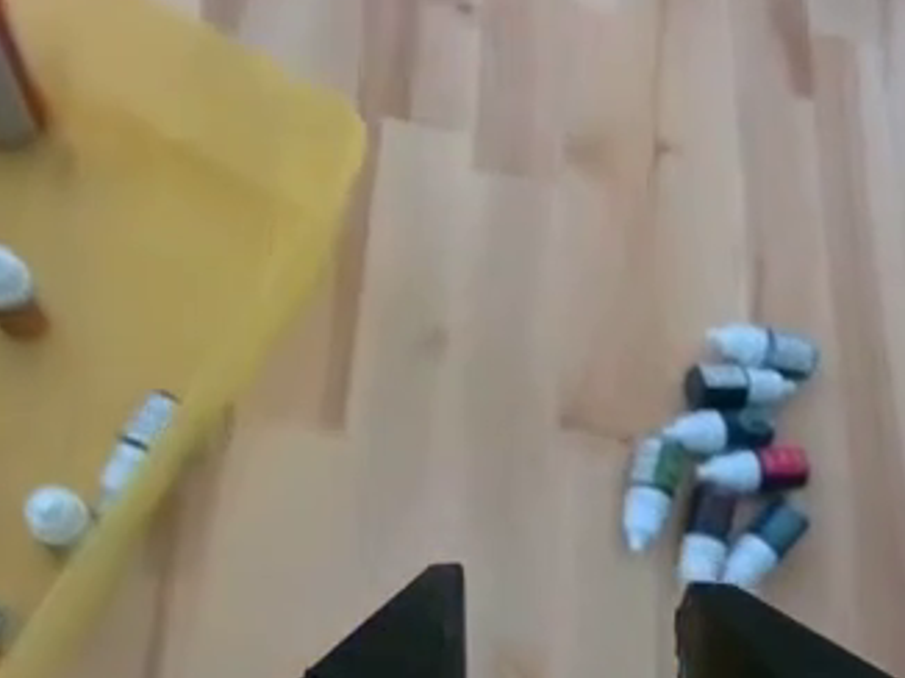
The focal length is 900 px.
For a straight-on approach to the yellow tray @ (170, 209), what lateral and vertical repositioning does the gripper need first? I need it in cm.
15.0 left, 2.3 up
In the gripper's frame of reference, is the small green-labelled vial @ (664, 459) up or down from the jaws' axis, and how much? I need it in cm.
7.2 down
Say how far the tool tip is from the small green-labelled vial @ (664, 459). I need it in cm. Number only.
26.2
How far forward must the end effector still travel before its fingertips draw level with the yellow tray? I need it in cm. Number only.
28.9
